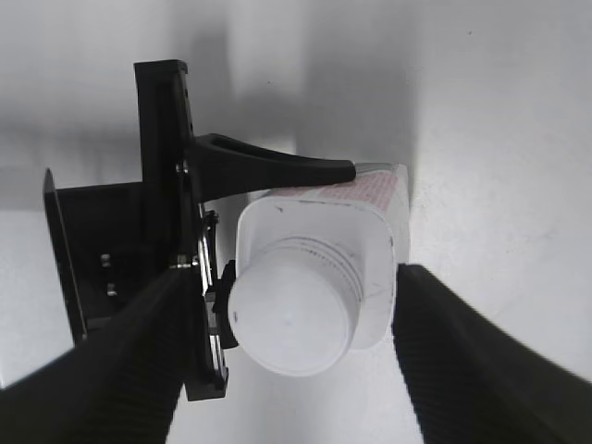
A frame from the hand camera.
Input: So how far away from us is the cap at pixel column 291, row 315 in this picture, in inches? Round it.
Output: Roughly 5 inches.
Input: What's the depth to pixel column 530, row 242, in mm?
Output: That's 225 millimetres.
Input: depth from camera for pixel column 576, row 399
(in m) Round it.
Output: 0.06 metres, roughly.
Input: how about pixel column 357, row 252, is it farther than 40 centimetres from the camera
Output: No.
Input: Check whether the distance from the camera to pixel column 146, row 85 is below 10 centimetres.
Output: No.
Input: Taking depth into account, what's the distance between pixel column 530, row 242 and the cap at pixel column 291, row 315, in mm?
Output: About 149 millimetres.
